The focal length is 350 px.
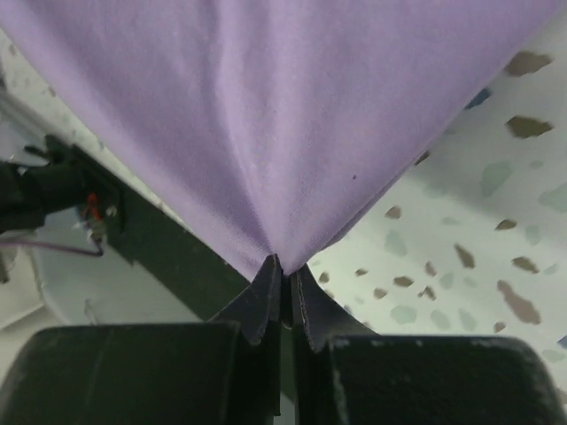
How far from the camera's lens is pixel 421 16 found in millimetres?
165

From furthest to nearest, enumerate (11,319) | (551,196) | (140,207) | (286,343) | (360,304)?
(11,319) > (140,207) > (286,343) > (360,304) > (551,196)

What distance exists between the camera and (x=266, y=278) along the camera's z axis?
109mm

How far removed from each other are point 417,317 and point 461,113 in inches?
5.57

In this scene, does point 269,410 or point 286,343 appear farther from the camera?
point 286,343

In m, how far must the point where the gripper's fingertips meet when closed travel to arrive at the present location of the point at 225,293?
0.25

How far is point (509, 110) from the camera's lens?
17.4 cm

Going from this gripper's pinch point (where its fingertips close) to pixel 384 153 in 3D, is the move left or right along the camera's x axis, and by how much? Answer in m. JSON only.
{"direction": "right", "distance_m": 0.047}

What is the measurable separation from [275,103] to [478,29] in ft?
0.33

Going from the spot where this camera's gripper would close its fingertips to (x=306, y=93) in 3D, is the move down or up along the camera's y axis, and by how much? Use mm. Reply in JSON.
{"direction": "up", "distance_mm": 80}

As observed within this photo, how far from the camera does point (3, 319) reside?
9.226 ft

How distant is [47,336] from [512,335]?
0.146ft

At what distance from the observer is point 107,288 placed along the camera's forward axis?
597mm

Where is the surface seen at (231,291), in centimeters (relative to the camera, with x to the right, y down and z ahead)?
(-6.3, 7.9, 37.1)

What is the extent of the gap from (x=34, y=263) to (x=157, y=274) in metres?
0.60

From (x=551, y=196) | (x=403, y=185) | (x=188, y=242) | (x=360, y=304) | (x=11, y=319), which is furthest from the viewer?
(x=11, y=319)

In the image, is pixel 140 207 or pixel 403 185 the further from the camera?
pixel 140 207

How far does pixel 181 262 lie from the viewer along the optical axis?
1.351 feet

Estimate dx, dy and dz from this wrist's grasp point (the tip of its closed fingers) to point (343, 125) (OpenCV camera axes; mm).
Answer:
(27, -63, 19)

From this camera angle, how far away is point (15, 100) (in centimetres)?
56.8

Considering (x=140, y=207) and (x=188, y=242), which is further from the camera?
(x=140, y=207)

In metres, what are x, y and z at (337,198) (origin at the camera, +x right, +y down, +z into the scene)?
(0.020, -0.008, 0.147)

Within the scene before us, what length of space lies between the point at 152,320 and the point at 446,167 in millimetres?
477

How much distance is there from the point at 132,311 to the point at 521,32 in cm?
59.2

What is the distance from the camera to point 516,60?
0.17 metres

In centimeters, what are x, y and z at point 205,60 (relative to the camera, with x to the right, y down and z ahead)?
(-4.6, -8.6, 19.0)

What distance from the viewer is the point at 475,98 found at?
0.18 metres
